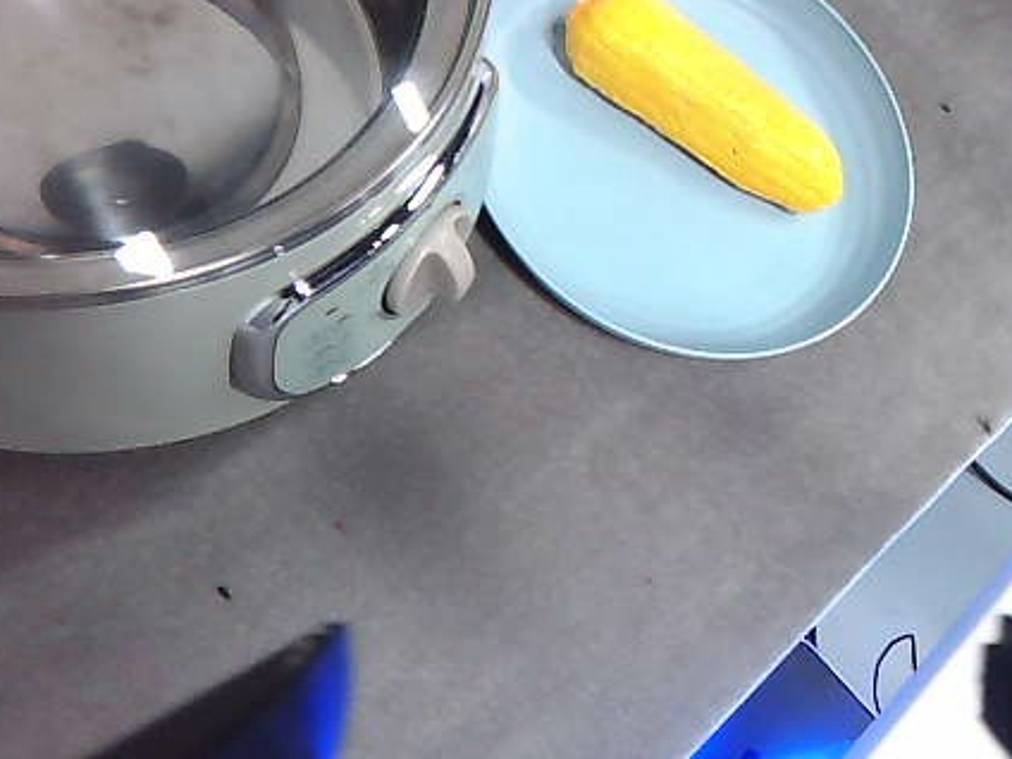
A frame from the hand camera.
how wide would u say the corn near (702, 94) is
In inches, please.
About 1.8 in across.
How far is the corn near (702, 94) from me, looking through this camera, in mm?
450 mm or so.
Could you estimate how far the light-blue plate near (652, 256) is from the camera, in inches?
Its depth is about 17.7 in.
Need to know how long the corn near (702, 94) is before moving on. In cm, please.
That's around 13.7 cm.
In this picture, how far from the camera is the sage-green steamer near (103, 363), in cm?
Looks like 28.5 cm.
